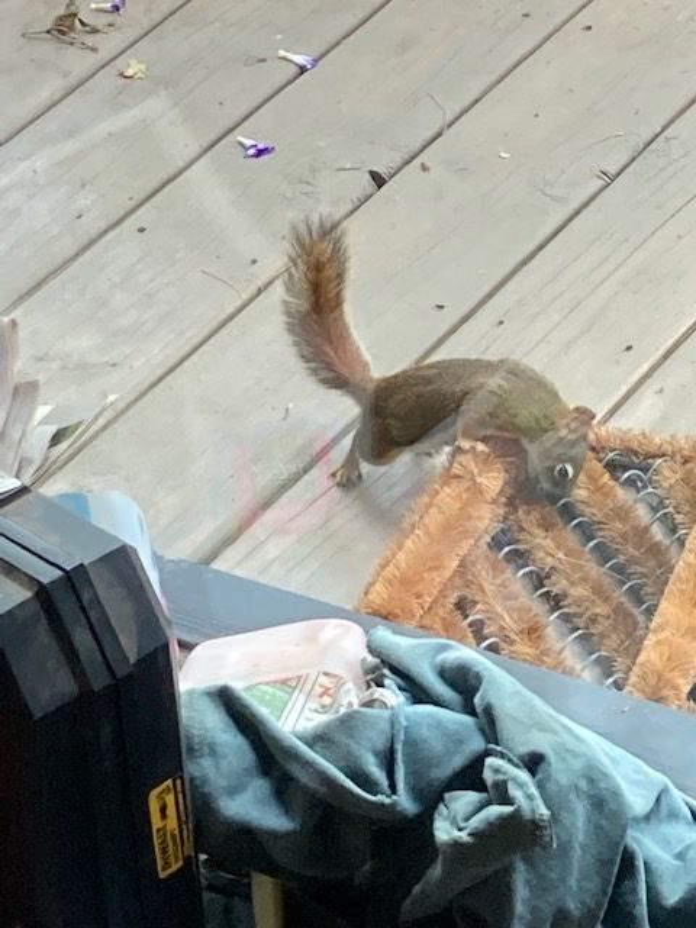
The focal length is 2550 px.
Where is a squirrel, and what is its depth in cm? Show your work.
Location: (422, 386)
Endpoints: (286, 299), (576, 476)
Span in the image = sqrt((576 - 286)^2 + (476 - 299)^2) = 340 px
Actual span ≈ 21.0 cm
Distance = focal length * actual span / span in the image = 2550 * 21.0 / 340 = 157.5 cm
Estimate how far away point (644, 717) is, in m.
1.26
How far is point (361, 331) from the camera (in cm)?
166.3
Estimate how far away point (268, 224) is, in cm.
175.5
